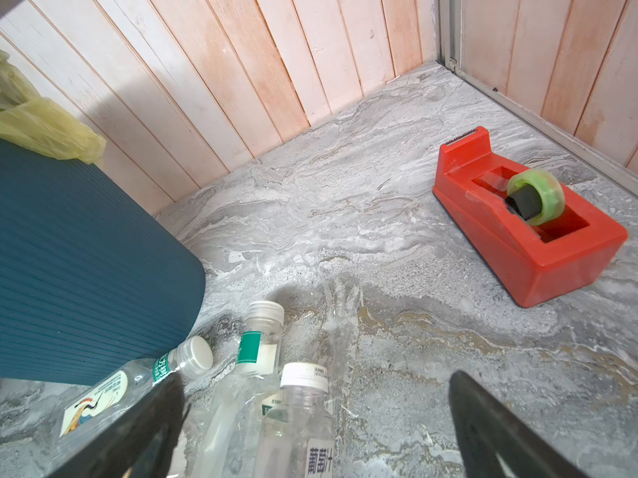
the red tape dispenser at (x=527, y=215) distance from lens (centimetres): 20.6
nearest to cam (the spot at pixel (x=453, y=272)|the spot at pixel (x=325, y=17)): spot at pixel (x=453, y=272)
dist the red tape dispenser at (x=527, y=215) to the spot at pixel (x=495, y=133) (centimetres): 18.1
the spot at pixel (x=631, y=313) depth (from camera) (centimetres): 20.2
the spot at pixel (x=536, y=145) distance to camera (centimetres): 30.6
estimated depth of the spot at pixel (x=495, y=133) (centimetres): 33.7
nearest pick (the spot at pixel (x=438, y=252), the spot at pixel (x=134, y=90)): spot at pixel (x=438, y=252)
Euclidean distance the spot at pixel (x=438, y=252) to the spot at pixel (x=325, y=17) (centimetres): 40.6
